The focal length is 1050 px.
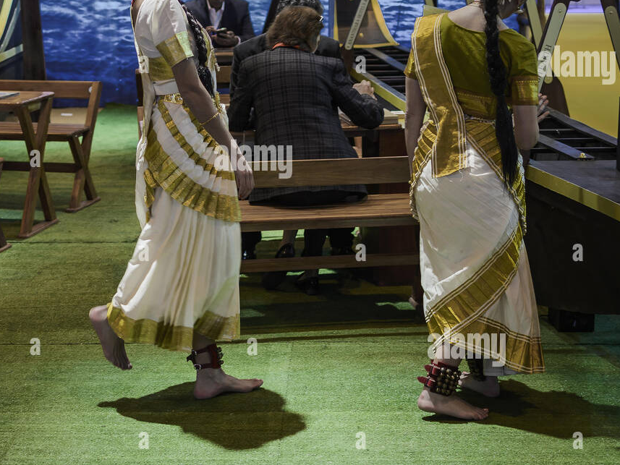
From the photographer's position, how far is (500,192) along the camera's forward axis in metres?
3.16

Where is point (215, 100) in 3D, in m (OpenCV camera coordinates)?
(-0.29, -0.41, 3.25)

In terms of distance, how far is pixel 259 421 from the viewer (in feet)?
10.8

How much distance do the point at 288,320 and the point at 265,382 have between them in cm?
68

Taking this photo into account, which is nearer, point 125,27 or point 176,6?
point 176,6

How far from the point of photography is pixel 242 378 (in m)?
3.69

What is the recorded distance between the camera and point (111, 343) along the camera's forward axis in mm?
3365

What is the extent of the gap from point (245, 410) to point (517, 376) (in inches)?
38.9

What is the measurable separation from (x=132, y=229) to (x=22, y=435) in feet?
8.63

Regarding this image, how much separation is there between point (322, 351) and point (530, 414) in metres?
0.89

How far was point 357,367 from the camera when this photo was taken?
12.4ft

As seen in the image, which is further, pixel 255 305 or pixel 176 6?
pixel 255 305

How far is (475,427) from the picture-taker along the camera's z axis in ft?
10.6

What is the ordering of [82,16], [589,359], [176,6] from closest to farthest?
1. [176,6]
2. [589,359]
3. [82,16]

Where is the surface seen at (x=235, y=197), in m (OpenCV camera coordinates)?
(-0.23, -0.11, 3.24)

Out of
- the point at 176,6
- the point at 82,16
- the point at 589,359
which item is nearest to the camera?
the point at 176,6

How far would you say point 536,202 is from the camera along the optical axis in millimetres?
3721

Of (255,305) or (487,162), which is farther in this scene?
(255,305)

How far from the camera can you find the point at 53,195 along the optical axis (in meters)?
6.62

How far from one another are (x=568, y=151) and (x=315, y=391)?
4.26ft

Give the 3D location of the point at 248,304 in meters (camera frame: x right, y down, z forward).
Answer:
(-0.26, 0.31, 4.50)

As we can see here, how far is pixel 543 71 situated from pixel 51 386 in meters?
2.08

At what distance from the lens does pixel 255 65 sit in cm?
443
